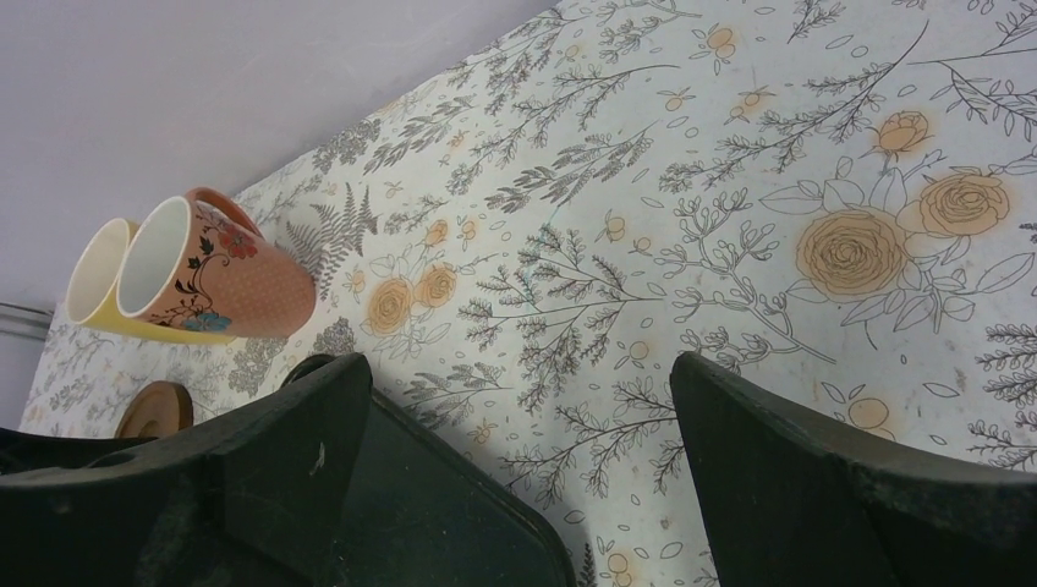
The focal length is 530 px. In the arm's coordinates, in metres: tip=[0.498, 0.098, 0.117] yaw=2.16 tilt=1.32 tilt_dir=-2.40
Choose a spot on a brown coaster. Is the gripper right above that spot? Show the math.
Brown coaster: at (160, 412)
Spot straight below the gripper: (651, 421)
Gap right in the picture ≈ -0.416 m
Gap up in the picture ≈ 0.045 m
Picture right, in the arm's axes = (cos(yaw), sin(yaw)) = (cos(2.16), sin(2.16)) = (-0.556, 0.831)
Picture up, in the arm's axes = (-sin(yaw), cos(yaw)) = (-0.831, -0.556)
Move = gap right * picture right + gap up * picture up = -0.416 * (-0.556, 0.831) + 0.045 * (-0.831, -0.556) = (0.194, -0.371) m
New position = tip + move = (0.498, 0.098) + (0.194, -0.371) = (0.692, -0.273) m
Length of the move = sqrt(0.194^2 + (-0.371)^2) = 0.419 m
Lined up (within 0.02 m)? 0.419 >= 0.02, so no
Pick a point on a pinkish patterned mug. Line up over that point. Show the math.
Pinkish patterned mug: at (210, 280)
Spot straight below the gripper: (651, 421)
Gap right in the picture ≈ -0.237 m
Gap up in the picture ≈ 0.095 m
Picture right, in the arm's axes = (cos(yaw), sin(yaw)) = (cos(2.16), sin(2.16)) = (-0.556, 0.831)
Picture up, in the arm's axes = (-sin(yaw), cos(yaw)) = (-0.831, -0.556)
Move = gap right * picture right + gap up * picture up = -0.237 * (-0.556, 0.831) + 0.095 * (-0.831, -0.556) = (0.053, -0.250) m
New position = tip + move = (0.498, 0.098) + (0.053, -0.250) = (0.551, -0.152) m
Length of the move = sqrt(0.053^2 + (-0.250)^2) = 0.256 m
Lined up to begin with (within 0.02 m)? 0.256 >= 0.02, so no
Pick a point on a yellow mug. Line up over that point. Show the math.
Yellow mug: at (92, 308)
Spot straight below the gripper: (651, 421)
Gap right in the picture ≈ -0.371 m
Gap up in the picture ≈ 0.101 m
Picture right, in the arm's axes = (cos(yaw), sin(yaw)) = (cos(2.16), sin(2.16)) = (-0.556, 0.831)
Picture up, in the arm's axes = (-sin(yaw), cos(yaw)) = (-0.831, -0.556)
Move = gap right * picture right + gap up * picture up = -0.371 * (-0.556, 0.831) + 0.101 * (-0.831, -0.556) = (0.122, -0.364) m
New position = tip + move = (0.498, 0.098) + (0.122, -0.364) = (0.620, -0.266) m
Length of the move = sqrt(0.122^2 + (-0.364)^2) = 0.384 m
Lined up to begin with (within 0.02 m)? 0.384 >= 0.02, so no
